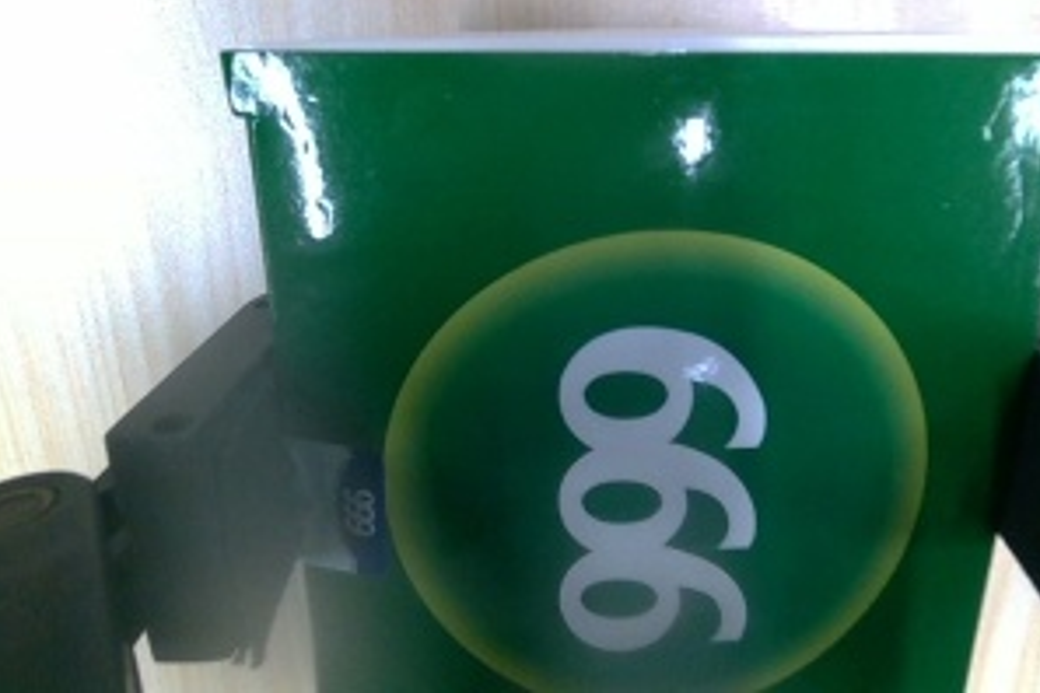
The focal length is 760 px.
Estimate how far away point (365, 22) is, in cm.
14.9
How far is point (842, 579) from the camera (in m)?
0.079
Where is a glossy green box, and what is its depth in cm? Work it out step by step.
Pixel: (663, 257)
Opposite edges: (281, 363), (1024, 363)
Size in pixels = 1024 − 281 = 743 px
Actual size ≈ 7.4 cm
Depth = focal length × actual size / size in pixels = 760 × 7.4 / 743 = 7.6 cm
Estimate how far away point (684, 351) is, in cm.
7.3
